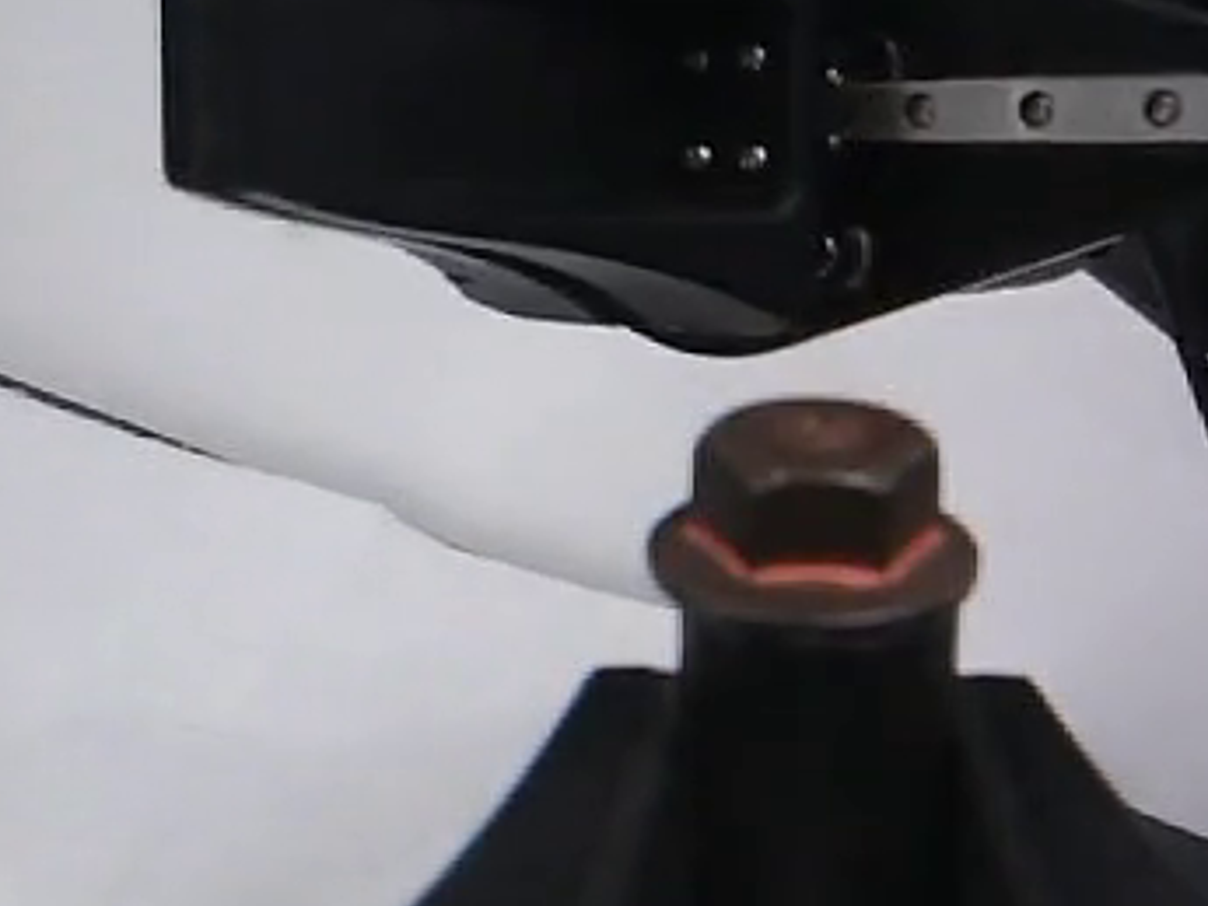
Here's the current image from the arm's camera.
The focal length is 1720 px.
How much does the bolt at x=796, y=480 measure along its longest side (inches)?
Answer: approximately 0.6 inches
